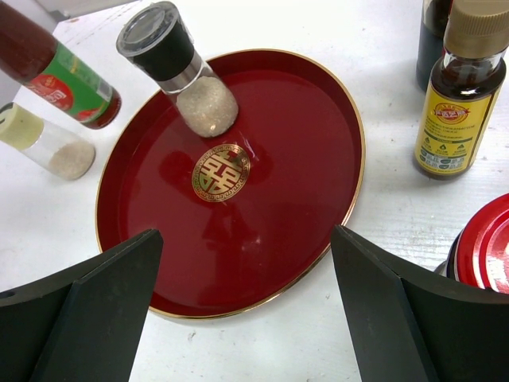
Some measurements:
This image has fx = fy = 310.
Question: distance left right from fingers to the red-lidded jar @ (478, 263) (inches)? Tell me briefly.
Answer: Estimate: 3.4 inches right.

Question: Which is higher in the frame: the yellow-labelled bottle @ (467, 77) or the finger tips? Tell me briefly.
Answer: The yellow-labelled bottle @ (467, 77) is higher in the frame.

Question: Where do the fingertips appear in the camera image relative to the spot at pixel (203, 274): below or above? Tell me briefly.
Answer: In the camera image, the fingertips are above the spot at pixel (203, 274).

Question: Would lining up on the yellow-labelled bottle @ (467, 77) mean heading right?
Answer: Yes.

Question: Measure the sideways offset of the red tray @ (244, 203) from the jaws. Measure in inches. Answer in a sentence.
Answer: My estimate is 0.2 inches left.

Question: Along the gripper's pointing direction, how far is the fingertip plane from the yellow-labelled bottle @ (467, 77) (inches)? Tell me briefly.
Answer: 2.9 inches more.

